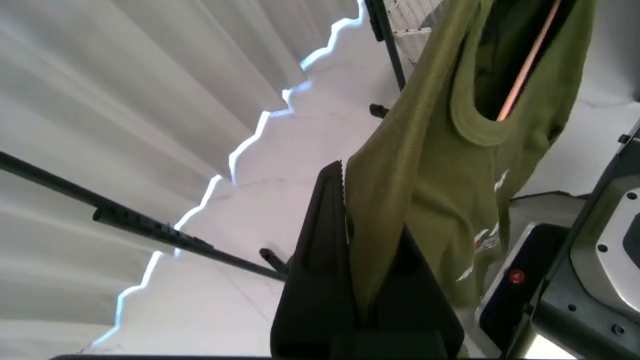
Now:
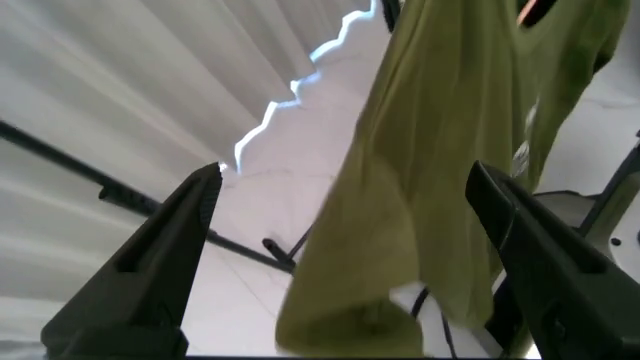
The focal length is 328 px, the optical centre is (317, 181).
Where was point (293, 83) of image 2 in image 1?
[285, 92]
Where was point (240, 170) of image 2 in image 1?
[235, 180]
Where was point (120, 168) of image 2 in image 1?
[114, 184]
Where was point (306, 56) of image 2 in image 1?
[296, 65]
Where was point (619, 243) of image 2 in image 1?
[606, 249]
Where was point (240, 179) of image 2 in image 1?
[235, 189]
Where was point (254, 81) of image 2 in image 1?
[246, 92]
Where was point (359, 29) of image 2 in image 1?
[348, 36]
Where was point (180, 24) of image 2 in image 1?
[170, 39]
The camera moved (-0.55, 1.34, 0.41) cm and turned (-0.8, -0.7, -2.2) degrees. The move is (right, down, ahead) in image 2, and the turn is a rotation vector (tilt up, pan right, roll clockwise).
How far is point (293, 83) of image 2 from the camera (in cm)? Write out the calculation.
In image 1: (285, 92)
Lens distortion: small
Corrected for the turn = (285, 92) rotated by (0.8, 0.7, 2.2) degrees = (292, 86)
Disparity in y = 86 - 83 = 3 px, too small to triangulate
Depth by eye ~ 155.7 cm
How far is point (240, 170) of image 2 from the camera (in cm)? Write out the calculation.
In image 1: (235, 180)
Lens distortion: small
Corrected for the turn = (235, 180) rotated by (0.8, 0.7, 2.2) degrees = (239, 172)
Disparity in y = 172 - 170 = 2 px, too small to triangulate
Depth by eye ~ 149.2 cm
